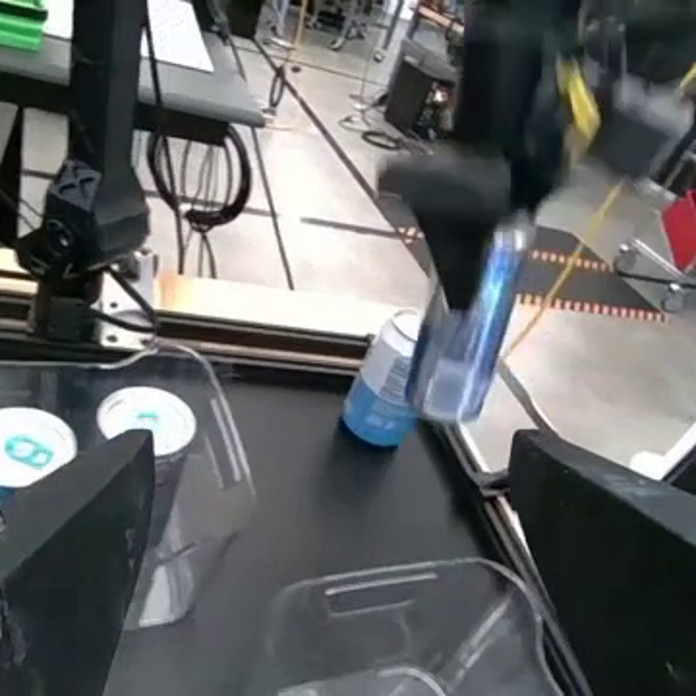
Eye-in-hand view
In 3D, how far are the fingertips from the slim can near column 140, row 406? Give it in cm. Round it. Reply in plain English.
The slim can near column 140, row 406 sits 26 cm from the gripper's fingertips.
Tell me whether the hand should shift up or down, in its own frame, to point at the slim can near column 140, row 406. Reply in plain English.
To aim directly at the slim can near column 140, row 406, the end effector must shift, in its own frame, down.
